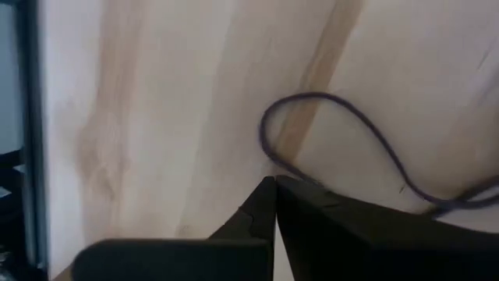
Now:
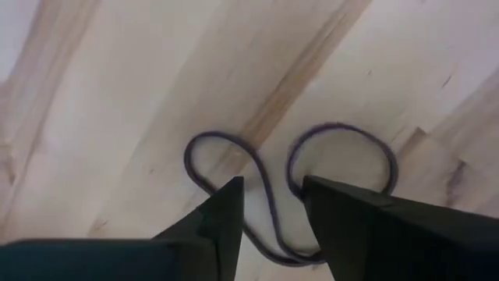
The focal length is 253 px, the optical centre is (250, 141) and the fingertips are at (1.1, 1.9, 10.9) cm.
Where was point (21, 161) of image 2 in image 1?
[115, 181]
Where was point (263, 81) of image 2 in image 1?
[303, 45]
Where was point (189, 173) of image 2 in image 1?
[265, 150]
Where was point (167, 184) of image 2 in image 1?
[238, 168]
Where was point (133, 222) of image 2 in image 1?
[212, 216]
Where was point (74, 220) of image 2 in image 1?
[163, 223]
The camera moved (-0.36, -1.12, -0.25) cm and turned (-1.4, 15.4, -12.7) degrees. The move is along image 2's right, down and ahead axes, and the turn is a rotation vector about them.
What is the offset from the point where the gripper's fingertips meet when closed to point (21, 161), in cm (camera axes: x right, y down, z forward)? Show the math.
Match in image 1: (115, 181)
Lens distortion: small
Corrected for the turn = (115, 181) rotated by (1.4, -15.4, 12.7) degrees = (4, 137)
Shift in y = 137 - 161 = -24 px
Pixels from centre = 137 - 141 = -4 px
Depth = (focal length × move down - pixels from centre × move ahead) / shift = (253 × (-1.12) - (-4) × (-0.25)) / (-24) = (-283.36 - 1) / (-24) = -284.36 / (-24) = 11.8 cm
Right of the camera = (x - centre x) × depth / focal length = (21 - 250) × 11.8 / 253 = -10.7 cm
Down from the camera = (y - centre y) × depth / focal length = (161 - 141) × 11.8 / 253 = 0.9 cm
From the fingertips = (right, down, depth) - fingertips = (-10.7, 0.9, 11.8) - (1.1, 1.9, 10.9) = (-11.8, -1.0, 0.9) cm
Between the fingers? no
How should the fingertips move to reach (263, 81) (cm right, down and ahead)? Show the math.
Match in image 1: (303, 45)
Lens distortion: small
Corrected for the turn = (303, 45) rotated by (1.4, -15.4, 12.7) degrees = (255, 47)
Shift in y = 47 - 81 = -34 px
Pixels from centre = 47 - 141 = -94 px
Depth = (focal length × move down - pixels from centre × move ahead) / shift = (253 × (-1.12) - (-94) × (-0.25)) / (-34) = (-283.36 - 23.5) / (-34) = -306.86 / (-34) = 9.0 cm
Right of the camera = (x - centre x) × depth / focal length = (263 - 250) × 9.0 / 253 = 0.5 cm
Down from the camera = (y - centre y) × depth / focal length = (81 - 141) × 9.0 / 253 = -2.1 cm
From the fingertips = (right, down, depth) - fingertips = (0.5, -2.1, 9.0) - (1.1, 1.9, 10.9) = (-0.6, -4.0, -1.9) cm
Between the fingers? no
